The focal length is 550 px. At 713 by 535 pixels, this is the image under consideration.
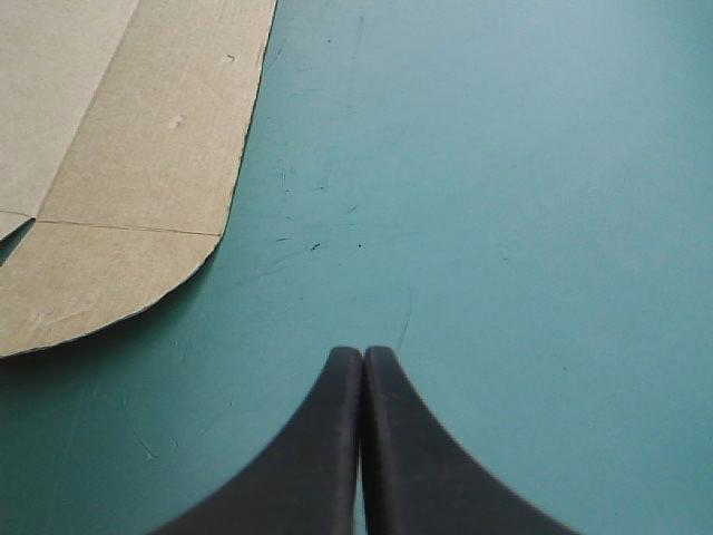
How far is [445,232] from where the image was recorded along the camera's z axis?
0.997 ft

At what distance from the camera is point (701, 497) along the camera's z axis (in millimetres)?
231

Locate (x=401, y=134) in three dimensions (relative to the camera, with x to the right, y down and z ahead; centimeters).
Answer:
(2.9, -6.8, 34.7)

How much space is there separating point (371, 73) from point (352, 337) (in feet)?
0.651

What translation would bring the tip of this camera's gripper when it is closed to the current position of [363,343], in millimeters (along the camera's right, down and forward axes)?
(3, 17, 141)

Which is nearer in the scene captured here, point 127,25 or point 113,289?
point 113,289

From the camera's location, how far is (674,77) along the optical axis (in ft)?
1.291

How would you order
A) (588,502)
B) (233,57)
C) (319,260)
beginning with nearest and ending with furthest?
1. (588,502)
2. (319,260)
3. (233,57)

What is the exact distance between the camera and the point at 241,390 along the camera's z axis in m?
0.247

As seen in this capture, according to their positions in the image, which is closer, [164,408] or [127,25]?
[164,408]

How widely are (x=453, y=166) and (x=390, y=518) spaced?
286 mm

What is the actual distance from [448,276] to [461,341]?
0.036 m

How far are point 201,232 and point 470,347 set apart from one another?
0.151 meters

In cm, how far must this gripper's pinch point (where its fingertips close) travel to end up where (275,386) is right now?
13.6

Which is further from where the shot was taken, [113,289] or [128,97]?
[128,97]

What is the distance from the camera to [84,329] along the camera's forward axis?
9.76 inches

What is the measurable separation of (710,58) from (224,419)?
417 millimetres

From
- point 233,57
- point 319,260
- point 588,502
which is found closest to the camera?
point 588,502

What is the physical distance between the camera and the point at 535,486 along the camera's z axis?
0.756 ft

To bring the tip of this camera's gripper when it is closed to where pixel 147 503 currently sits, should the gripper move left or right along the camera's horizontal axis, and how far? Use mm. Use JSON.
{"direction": "left", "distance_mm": 83}

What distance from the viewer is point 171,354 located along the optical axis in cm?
25.5

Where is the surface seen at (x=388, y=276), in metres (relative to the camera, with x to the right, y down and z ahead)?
(0.017, 0.018, 0.285)

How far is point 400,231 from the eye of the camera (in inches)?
11.92

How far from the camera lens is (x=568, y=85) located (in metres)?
0.382

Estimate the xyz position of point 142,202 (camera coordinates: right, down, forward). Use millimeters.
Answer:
(-117, -22, 303)

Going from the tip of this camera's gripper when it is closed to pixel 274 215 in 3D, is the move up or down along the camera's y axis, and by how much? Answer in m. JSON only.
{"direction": "up", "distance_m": 0.047}

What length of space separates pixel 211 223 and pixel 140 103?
108 millimetres
